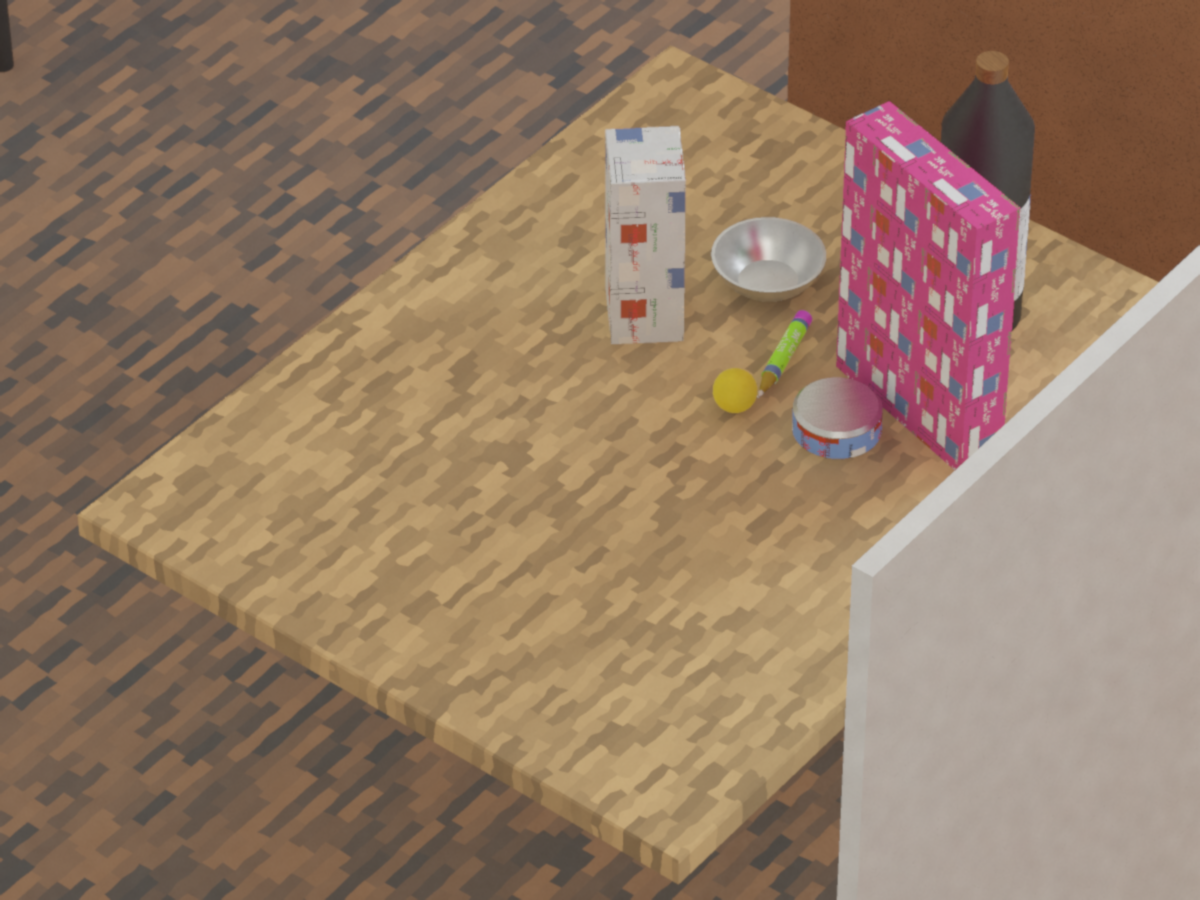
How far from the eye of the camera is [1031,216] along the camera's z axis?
5288 mm

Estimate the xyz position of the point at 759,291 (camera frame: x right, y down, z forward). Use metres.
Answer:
(0.154, -0.153, 4.813)

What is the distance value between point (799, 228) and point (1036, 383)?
29.5 cm

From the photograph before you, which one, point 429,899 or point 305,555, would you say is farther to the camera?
point 429,899

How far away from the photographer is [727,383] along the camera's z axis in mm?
4711

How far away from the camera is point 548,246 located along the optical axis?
4918mm

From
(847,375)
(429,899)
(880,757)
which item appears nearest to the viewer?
(880,757)

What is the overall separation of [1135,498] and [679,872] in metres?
0.512

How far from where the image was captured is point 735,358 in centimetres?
479.6

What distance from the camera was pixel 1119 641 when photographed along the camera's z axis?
4.379m

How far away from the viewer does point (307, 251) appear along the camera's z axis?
19.410ft

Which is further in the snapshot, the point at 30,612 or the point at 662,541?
the point at 30,612

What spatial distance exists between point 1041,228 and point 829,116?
52.7cm

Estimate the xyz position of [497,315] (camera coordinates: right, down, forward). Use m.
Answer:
(-0.100, -0.131, 4.842)

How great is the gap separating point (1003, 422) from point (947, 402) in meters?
0.064

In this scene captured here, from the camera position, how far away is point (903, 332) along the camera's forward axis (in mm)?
4651

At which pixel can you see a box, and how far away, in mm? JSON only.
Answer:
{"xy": [645, 234], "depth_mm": 4718}

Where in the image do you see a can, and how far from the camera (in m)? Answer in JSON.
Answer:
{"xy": [837, 418], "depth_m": 4.680}

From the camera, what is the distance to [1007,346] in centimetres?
459.9
